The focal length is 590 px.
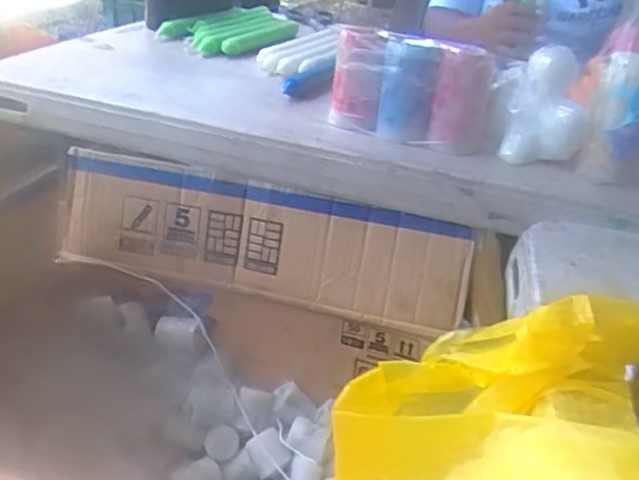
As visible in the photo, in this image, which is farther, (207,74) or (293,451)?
(207,74)

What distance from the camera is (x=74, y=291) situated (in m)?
0.629

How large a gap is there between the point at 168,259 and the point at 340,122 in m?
0.234

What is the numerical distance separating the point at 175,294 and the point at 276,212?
149 millimetres

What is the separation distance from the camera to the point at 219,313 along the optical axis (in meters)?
0.646

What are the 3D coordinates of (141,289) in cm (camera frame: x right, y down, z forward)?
(-19.2, 5.4, 63.8)

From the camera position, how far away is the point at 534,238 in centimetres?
44.1

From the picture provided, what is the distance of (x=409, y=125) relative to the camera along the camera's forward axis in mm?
576

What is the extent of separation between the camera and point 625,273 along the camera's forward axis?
0.400 meters

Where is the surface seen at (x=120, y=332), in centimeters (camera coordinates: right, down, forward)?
(-21.1, 9.8, 62.6)

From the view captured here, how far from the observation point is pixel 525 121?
55.5 cm

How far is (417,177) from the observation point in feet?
1.805

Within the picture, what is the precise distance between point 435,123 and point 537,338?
12.25 inches

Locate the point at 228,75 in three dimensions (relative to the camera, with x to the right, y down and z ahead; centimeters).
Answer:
(-11.5, -20.6, 74.1)

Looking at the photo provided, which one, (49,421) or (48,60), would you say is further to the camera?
(48,60)

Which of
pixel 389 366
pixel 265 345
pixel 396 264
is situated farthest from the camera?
pixel 265 345

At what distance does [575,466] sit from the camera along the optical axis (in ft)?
0.795

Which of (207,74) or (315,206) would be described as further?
(207,74)

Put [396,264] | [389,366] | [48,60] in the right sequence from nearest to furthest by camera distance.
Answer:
[389,366] → [396,264] → [48,60]

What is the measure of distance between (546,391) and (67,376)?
1.605 ft

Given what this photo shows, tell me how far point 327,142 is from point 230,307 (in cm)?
20.8

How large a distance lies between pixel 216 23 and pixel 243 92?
0.277 meters

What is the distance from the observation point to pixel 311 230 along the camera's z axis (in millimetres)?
595
